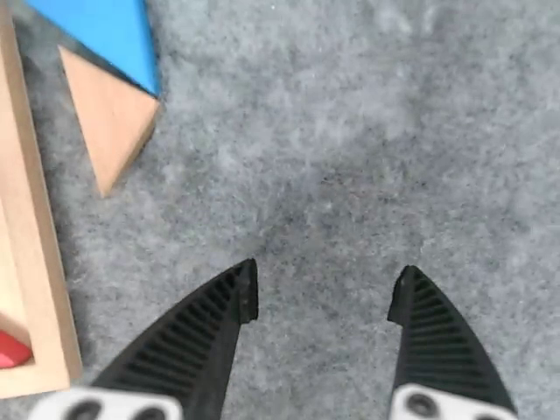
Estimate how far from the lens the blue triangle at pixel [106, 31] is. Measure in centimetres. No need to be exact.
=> 12
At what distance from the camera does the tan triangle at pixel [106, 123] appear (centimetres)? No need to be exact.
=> 12
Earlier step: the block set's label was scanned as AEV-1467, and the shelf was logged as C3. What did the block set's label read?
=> The block set's label read AEV-1467.
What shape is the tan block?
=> Triangle
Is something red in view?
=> Yes, there is a red piece at the lower left.
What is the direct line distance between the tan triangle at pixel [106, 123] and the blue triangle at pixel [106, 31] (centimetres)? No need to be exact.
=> 3
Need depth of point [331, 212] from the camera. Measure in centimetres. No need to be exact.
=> 14
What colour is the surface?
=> Grey
